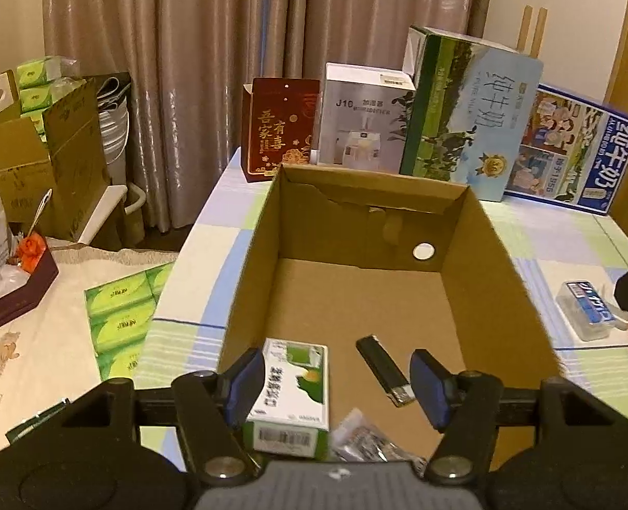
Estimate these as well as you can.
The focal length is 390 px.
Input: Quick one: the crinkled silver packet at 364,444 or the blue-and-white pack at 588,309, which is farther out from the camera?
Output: the blue-and-white pack
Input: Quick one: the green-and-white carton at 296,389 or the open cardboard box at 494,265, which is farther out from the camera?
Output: the open cardboard box
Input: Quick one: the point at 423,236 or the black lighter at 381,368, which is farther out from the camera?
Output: the point at 423,236
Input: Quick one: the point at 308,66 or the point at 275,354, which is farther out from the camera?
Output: the point at 308,66
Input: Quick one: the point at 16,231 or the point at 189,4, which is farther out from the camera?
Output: the point at 189,4
